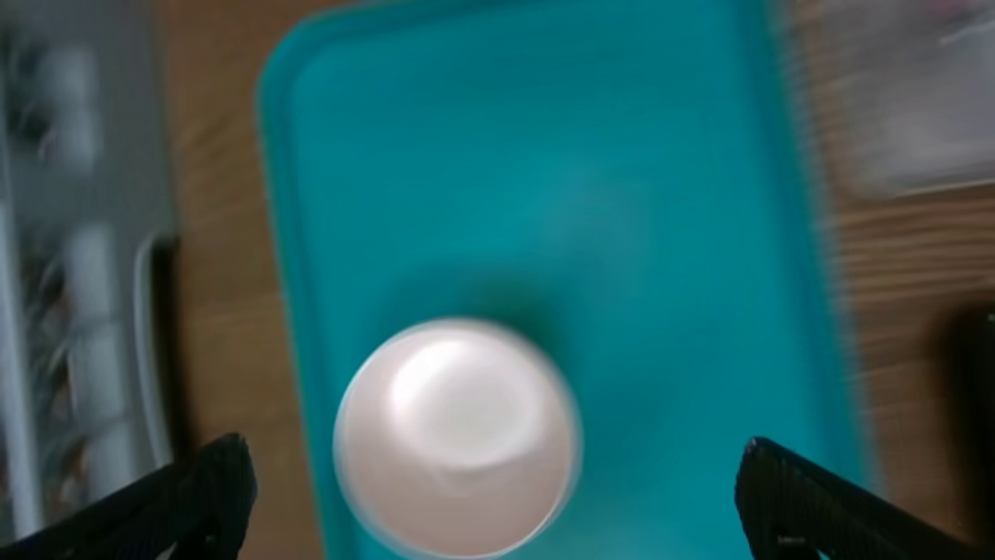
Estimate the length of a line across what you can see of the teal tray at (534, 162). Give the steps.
Real span ≈ 30.5 cm
Edges: (291, 320), (817, 243)
Apparent span = √((817 − 291)² + (320 − 243)²) = 532 px
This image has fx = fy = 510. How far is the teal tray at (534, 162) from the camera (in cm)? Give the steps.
Distance from the camera = focal length × real span / apparent span = 510 × 30.5 / 532 = 29.2 cm
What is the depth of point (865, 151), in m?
0.273
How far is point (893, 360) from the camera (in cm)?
27.0
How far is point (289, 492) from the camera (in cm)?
30.8
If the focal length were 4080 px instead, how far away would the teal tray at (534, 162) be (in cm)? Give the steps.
Distance from the camera = focal length × real span / apparent span = 4080 × 30.5 / 532 = 233.9 cm
